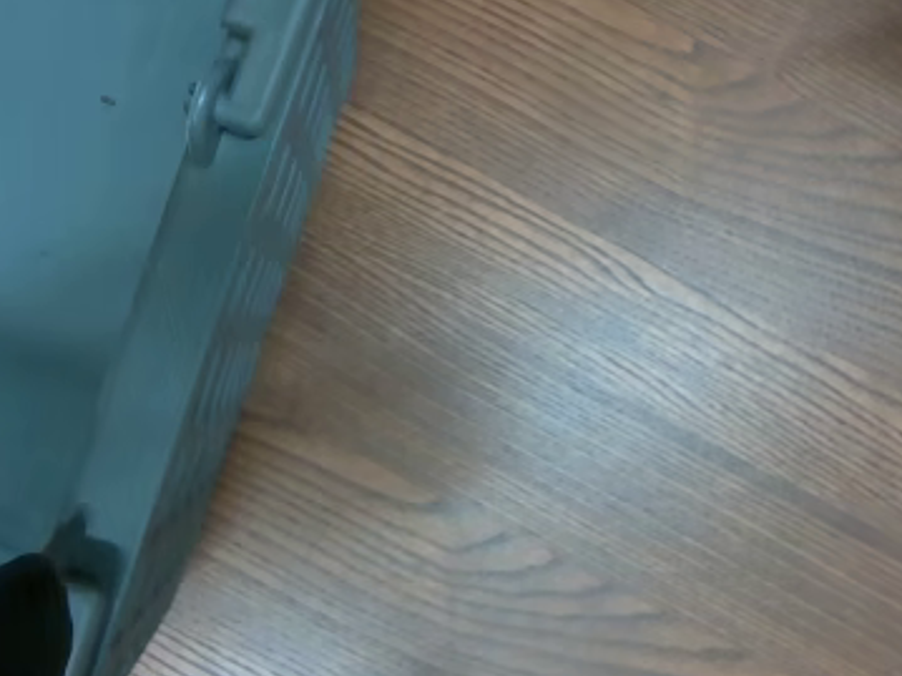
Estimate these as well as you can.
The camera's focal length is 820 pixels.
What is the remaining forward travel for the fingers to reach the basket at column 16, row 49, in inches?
I'd say 14.1 in.
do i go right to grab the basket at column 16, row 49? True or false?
false
